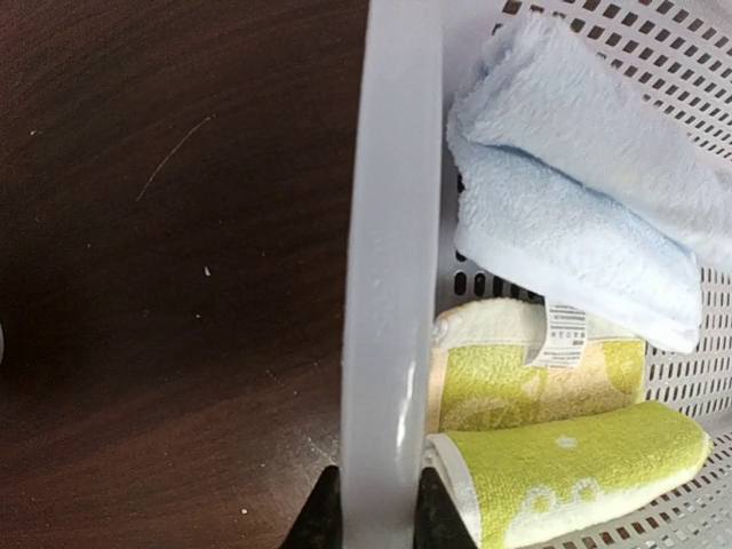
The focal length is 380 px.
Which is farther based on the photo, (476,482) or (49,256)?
(49,256)

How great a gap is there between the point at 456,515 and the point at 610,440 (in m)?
0.11

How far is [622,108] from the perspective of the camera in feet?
0.36

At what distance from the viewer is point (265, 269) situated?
17.2 centimetres

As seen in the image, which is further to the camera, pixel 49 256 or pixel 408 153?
pixel 49 256

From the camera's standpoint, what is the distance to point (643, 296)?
0.14 meters

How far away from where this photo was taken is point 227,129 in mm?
169

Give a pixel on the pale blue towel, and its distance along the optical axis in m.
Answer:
(572,193), 0.135 m

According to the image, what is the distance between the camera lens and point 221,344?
171 millimetres

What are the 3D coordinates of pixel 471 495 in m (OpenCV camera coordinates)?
(0.032, 0.070, 0.113)

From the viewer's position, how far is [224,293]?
17.0cm

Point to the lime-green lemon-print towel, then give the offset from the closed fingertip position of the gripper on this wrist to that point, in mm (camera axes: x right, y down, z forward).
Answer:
(559, 451), offset (72, 12, 37)

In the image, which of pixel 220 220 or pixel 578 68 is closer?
pixel 578 68

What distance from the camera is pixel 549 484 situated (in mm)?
115

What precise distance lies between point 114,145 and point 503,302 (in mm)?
207

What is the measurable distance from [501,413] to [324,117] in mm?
162

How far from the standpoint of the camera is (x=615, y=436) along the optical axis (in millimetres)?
135

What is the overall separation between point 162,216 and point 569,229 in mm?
181

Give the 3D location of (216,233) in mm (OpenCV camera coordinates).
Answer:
(-75, -25, 169)
